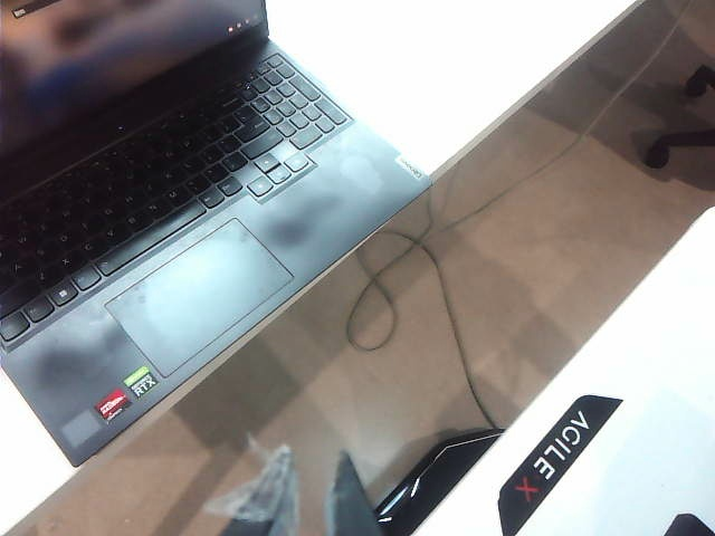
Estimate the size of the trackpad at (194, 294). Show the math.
Physical size: about 11.8 cm
Endpoints: (135, 341), (261, 244)
Size in pixels = sqrt((261 - 135)^2 + (341 - 244)^2) = 159 px
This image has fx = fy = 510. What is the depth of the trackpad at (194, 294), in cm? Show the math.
Depth = focal length * physical size / size in pixels = 510 * 11.8 / 159 = 37.8 cm
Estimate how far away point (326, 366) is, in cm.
115.2
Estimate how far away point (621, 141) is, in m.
1.572
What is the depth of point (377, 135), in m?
0.480
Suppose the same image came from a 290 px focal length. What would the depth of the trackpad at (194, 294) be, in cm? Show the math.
Depth = focal length * physical size / size in pixels = 290 * 11.8 / 159 = 21.5 cm
